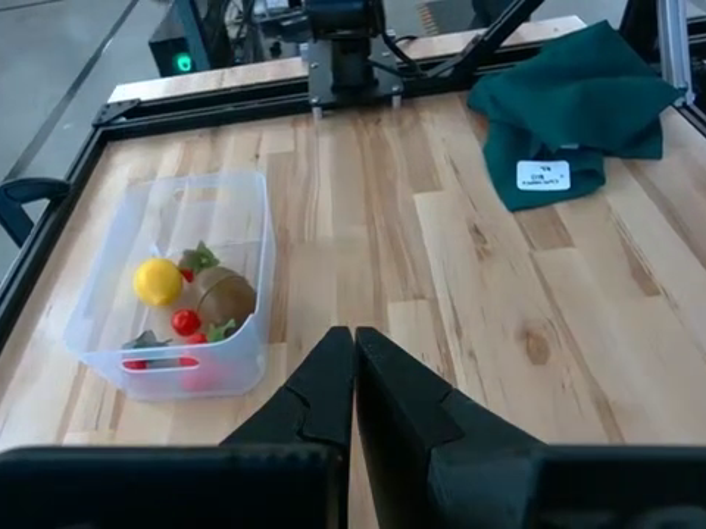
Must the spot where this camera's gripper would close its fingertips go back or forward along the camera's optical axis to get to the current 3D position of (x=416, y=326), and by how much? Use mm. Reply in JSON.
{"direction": "forward", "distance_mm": 298}

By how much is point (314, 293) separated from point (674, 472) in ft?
1.356

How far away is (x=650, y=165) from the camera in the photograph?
1.712ft

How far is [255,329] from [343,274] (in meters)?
0.129

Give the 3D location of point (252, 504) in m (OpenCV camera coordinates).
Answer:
(-0.008, 0.018, 0.035)

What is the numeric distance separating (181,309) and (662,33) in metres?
0.645

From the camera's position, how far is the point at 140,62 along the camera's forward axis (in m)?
3.052

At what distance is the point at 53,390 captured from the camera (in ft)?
1.287

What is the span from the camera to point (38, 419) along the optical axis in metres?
0.374

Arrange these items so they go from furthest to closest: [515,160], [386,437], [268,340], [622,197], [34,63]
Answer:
1. [34,63]
2. [515,160]
3. [622,197]
4. [268,340]
5. [386,437]

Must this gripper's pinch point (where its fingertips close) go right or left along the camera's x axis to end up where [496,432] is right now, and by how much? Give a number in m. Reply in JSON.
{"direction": "right", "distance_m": 0.017}

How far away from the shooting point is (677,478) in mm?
38

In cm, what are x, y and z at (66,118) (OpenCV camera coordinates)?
(-167.1, -85.4, 264.8)

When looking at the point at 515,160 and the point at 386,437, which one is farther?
the point at 515,160

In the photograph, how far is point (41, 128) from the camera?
8.526 ft

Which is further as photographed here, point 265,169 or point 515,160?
point 265,169

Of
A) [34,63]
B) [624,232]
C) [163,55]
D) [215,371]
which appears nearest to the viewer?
[215,371]

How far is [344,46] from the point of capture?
0.625 metres

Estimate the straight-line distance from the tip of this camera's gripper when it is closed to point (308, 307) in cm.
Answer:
32.8

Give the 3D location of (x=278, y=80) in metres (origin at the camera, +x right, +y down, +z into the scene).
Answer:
(-0.113, -0.278, 0.712)

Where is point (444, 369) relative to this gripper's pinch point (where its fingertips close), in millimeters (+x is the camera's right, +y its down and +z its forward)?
(69, 62, 267)

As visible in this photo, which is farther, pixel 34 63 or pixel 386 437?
pixel 34 63

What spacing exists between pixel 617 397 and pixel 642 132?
0.329 metres

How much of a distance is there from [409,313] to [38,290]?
387 millimetres

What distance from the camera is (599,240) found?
456 millimetres

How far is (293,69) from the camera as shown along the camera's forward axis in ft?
2.435

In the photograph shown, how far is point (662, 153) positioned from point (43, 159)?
8.879 feet
